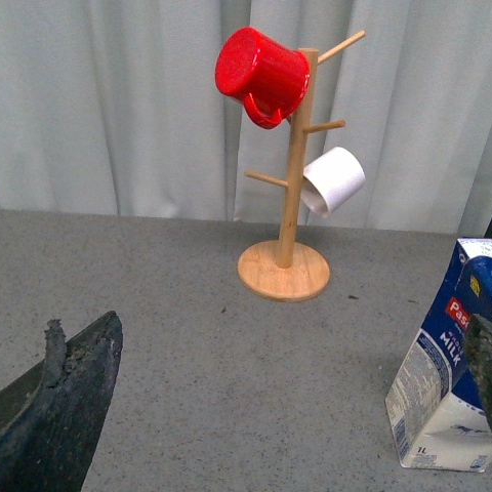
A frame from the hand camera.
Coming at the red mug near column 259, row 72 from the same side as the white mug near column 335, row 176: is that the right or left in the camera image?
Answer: Right.
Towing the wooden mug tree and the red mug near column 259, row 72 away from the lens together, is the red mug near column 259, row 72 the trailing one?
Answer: Yes.
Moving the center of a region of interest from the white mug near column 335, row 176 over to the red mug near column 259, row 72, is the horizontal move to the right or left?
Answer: Left.
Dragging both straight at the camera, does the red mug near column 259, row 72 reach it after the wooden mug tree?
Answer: No.
